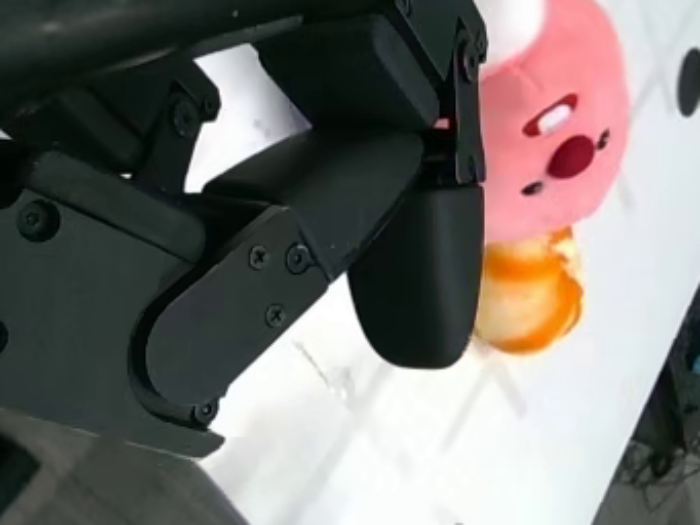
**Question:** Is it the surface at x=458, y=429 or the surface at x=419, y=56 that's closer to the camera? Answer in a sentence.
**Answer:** Between the surface at x=458, y=429 and the surface at x=419, y=56, the one more in the foreground is the surface at x=419, y=56.

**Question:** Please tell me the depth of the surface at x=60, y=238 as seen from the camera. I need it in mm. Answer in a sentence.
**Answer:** From the lens, the surface at x=60, y=238 is about 88 mm away.

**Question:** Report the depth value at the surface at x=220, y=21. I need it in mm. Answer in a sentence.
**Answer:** The z-distance from the camera to the surface at x=220, y=21 is 76 mm.

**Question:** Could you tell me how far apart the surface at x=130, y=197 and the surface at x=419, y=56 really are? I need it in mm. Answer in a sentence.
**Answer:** The distance of the surface at x=130, y=197 from the surface at x=419, y=56 is about 60 mm.

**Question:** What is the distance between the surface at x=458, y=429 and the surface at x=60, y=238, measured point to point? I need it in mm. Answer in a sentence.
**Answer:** The actual distance between the surface at x=458, y=429 and the surface at x=60, y=238 is close to 467 mm.

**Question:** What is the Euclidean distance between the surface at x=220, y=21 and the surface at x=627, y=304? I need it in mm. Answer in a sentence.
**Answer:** As the crow flies, the surface at x=220, y=21 to the surface at x=627, y=304 is 669 mm.

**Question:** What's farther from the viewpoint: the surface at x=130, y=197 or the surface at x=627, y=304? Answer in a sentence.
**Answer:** Between the surface at x=130, y=197 and the surface at x=627, y=304, the object deeper in the scene is the surface at x=627, y=304.

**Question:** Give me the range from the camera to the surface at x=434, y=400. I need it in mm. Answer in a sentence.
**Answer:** From the viewpoint of this photo, the surface at x=434, y=400 is 503 mm away.

